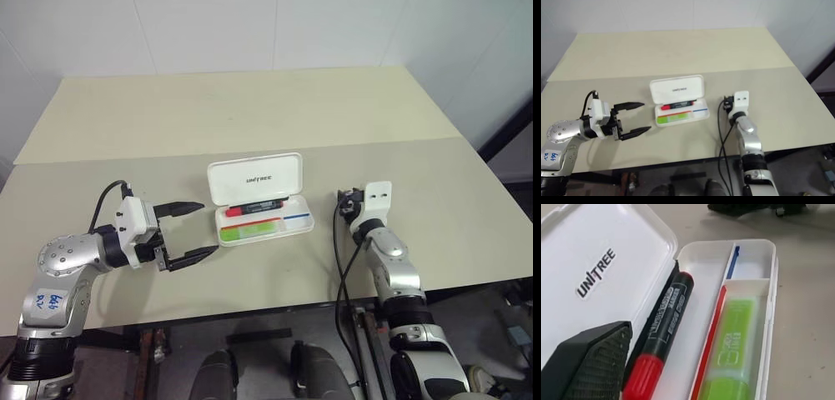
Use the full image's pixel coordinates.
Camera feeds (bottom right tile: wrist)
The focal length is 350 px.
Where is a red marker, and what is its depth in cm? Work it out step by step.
Position in the image: (659, 340)
Endpoints: (647, 336), (670, 345)
Span in pixels = √((670 - 647)² + (345 - 336)²) = 25 px
True span ≈ 1.6 cm
Distance from the camera = focal length · true span / span in pixels = 350 · 1.6 / 25 = 22.4 cm
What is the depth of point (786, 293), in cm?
28.0
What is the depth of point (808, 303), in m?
0.268
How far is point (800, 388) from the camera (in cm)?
21.1
